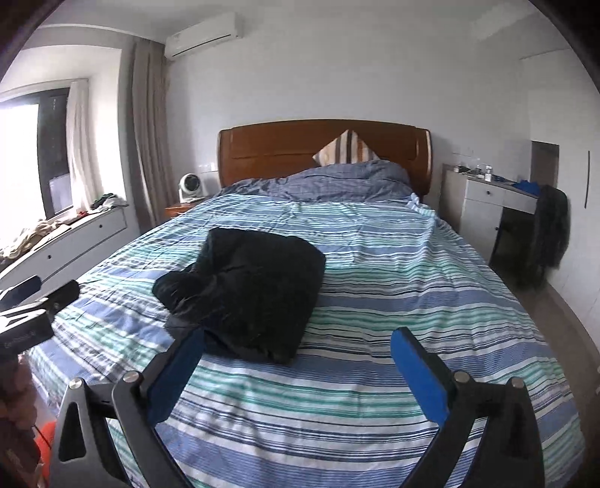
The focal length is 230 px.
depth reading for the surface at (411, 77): 4.4 ft
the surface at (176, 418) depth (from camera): 0.9 ft
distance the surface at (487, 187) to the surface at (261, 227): 5.3 ft
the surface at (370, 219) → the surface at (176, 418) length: 3.7 ft
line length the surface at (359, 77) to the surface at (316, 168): 3.1 ft
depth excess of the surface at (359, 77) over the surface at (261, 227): 1.3 ft
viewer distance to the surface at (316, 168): 5.5 ft
